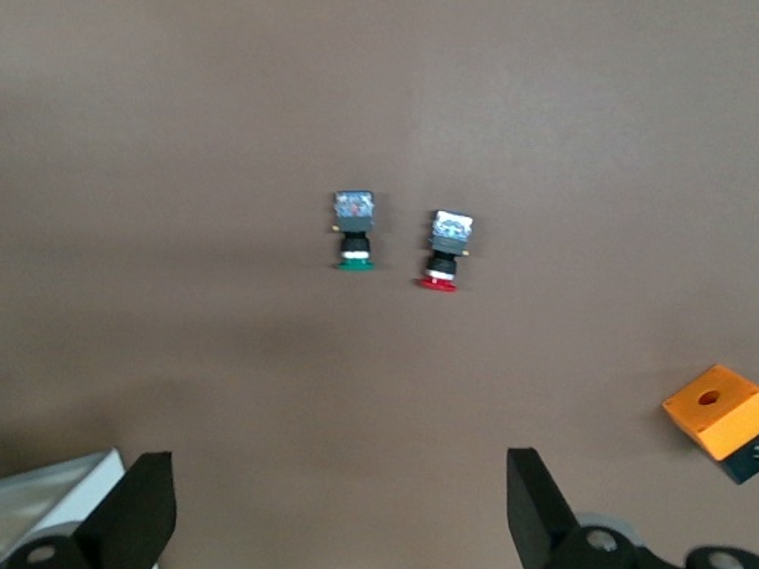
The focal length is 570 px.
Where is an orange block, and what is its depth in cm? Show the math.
Pixel: (721, 408)
Opposite edges: (688, 435), (756, 386)
Apparent span = √((756 - 688)² + (435 - 386)²) = 84 px
True span ≈ 7.6 cm
Distance = focal length · true span / apparent span = 570 · 7.6 / 84 = 51.6 cm
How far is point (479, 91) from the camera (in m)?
0.56
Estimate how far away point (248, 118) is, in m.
0.57
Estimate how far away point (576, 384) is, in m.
0.59
